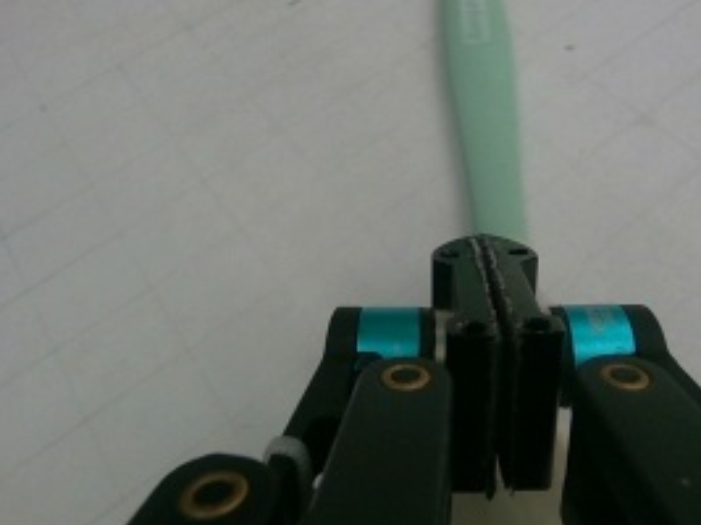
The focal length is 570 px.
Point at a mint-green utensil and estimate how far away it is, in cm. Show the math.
Position in the image: (479, 95)
Endpoints: (450, 99), (515, 93)
Apparent span = √((515 - 450)² + (99 - 93)²) = 65 px
True span ≈ 1.7 cm
Distance = focal length × true span / apparent span = 570 × 1.7 / 65 = 14.9 cm
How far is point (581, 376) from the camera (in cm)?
7.0
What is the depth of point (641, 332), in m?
0.080
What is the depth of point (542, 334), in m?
0.074
